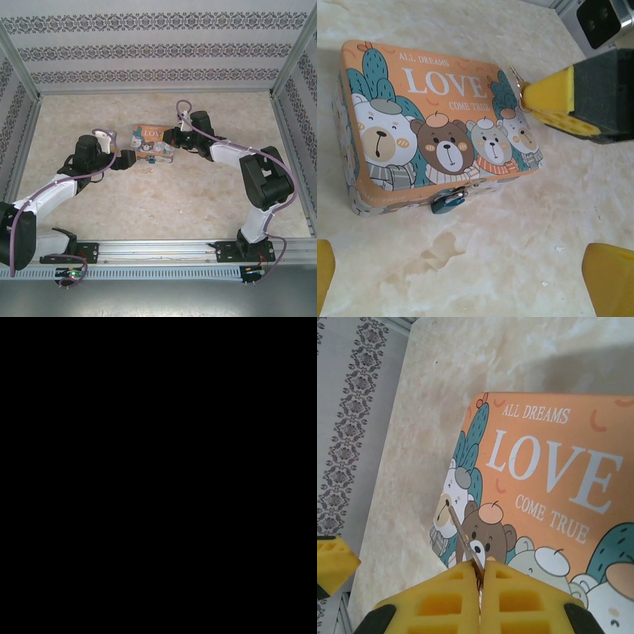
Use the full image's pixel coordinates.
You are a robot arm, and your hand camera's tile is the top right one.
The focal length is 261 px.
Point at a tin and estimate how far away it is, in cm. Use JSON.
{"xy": [441, 112], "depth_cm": 21.7}
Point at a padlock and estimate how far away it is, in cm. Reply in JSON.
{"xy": [448, 200], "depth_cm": 23.3}
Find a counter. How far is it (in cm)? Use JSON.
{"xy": [513, 258], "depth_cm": 27.8}
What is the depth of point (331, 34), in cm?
28.8
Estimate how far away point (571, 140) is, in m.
0.446
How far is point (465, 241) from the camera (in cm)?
25.8
